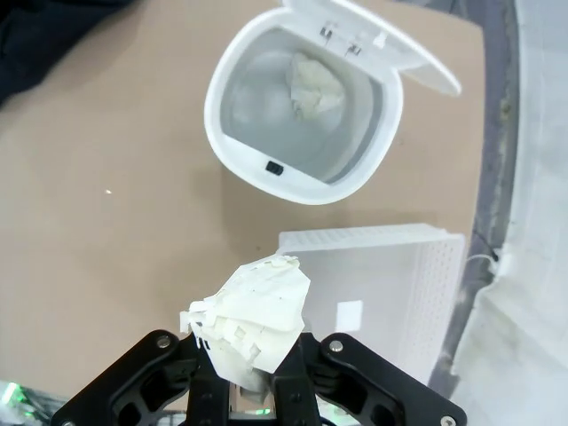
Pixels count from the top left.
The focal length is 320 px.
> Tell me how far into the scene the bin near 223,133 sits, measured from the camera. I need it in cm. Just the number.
21.3
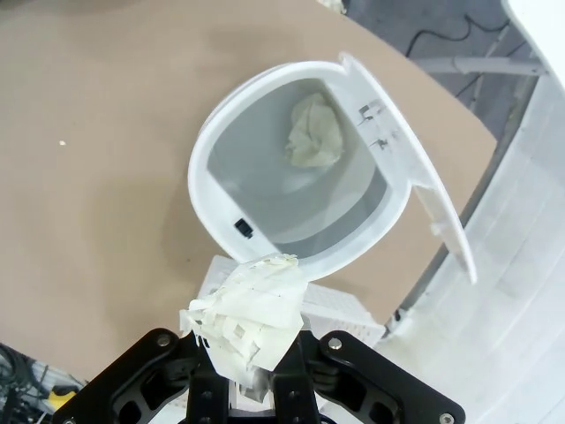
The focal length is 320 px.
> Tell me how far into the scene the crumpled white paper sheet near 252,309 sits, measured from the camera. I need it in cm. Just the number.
10.4
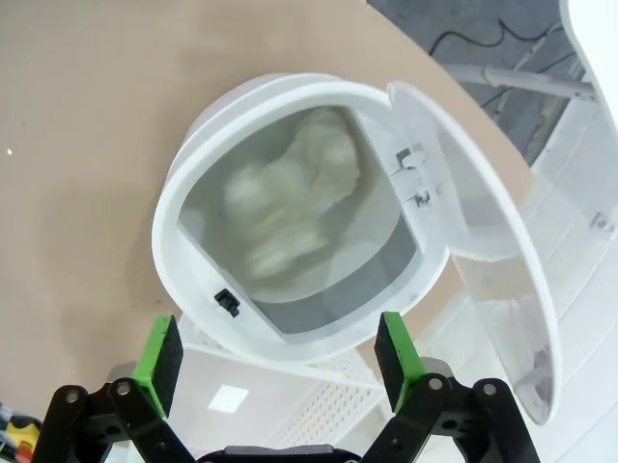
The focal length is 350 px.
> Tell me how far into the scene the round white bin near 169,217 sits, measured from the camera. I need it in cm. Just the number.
13.0
